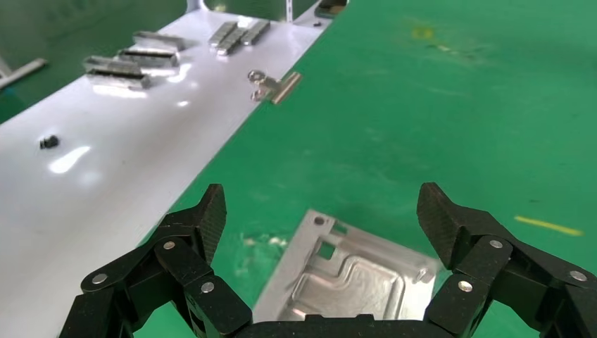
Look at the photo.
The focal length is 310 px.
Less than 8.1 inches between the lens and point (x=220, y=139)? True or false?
false
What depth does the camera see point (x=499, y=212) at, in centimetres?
29.2
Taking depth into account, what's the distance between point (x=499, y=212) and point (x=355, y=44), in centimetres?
33.4
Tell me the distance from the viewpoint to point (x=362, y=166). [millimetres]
329
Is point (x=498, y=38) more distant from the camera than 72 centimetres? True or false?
false
